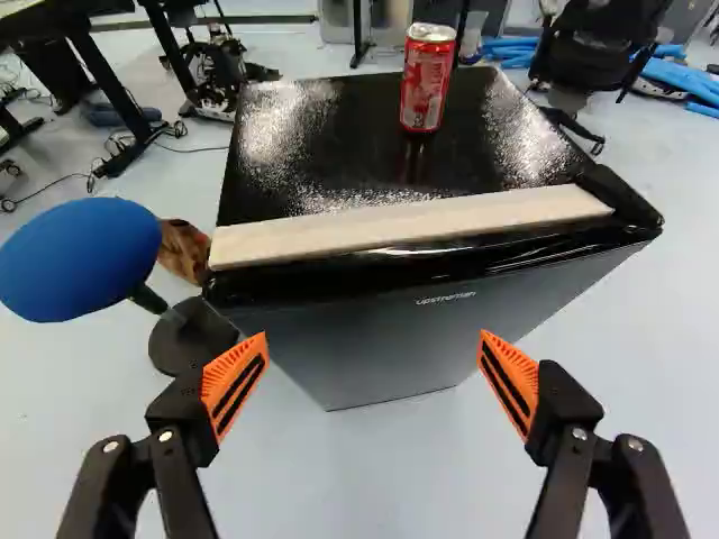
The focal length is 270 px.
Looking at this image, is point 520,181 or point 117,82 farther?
point 117,82

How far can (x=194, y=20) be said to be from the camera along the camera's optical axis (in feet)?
6.86

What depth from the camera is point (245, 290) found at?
0.25 m

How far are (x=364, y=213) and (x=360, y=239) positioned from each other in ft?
0.12

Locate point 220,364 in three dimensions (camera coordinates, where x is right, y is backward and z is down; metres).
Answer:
(-0.078, -0.140, 0.044)

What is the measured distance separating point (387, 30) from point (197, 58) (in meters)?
1.69

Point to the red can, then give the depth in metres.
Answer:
[427, 79], 0.317 metres

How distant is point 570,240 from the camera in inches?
11.18

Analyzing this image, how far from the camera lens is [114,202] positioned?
586 millimetres

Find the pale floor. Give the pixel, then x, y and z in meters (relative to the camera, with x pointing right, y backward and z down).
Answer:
[371, 483], at (0.001, -0.787, 0.597)

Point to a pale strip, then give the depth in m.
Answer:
(409, 225), 0.280 m

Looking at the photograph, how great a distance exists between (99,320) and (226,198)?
124.0 cm

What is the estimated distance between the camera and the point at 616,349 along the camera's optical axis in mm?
1021

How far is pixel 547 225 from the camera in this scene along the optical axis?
289 millimetres

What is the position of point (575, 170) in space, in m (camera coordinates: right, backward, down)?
(0.257, -0.333, -0.140)

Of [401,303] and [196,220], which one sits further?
[196,220]

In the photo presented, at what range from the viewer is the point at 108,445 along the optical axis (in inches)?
3.92

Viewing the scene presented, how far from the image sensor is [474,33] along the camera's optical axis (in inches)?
87.36

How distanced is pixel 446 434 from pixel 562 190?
0.81 metres

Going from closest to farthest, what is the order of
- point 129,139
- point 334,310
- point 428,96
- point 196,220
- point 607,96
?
point 334,310
point 428,96
point 196,220
point 129,139
point 607,96
